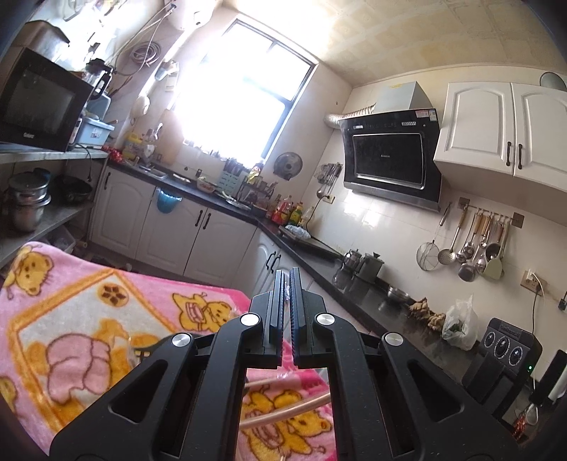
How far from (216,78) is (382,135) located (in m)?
1.71

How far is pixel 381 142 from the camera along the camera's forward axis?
1280 millimetres

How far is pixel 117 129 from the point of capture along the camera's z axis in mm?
1231

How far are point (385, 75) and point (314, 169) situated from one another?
1390mm

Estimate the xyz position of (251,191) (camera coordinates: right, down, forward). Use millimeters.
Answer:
(-300, -330, 2036)

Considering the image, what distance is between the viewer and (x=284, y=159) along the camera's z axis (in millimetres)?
2156

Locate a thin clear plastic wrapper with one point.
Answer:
(286, 292)

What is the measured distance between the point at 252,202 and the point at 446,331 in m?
1.82

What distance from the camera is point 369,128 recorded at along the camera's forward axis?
1.33 metres

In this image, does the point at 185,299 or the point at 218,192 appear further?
the point at 218,192

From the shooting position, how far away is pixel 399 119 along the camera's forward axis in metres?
1.06

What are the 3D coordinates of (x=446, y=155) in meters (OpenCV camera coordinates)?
(0.790, -0.344, 0.797)

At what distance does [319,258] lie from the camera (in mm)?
1305

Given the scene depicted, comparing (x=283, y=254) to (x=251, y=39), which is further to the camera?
(x=251, y=39)

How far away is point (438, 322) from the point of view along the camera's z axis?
27.66 inches

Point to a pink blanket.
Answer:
(71,305)

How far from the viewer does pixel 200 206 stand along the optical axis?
1.46m

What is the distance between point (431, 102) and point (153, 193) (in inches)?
86.74

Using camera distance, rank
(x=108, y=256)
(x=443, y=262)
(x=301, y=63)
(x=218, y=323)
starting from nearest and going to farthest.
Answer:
(x=218, y=323) → (x=443, y=262) → (x=108, y=256) → (x=301, y=63)
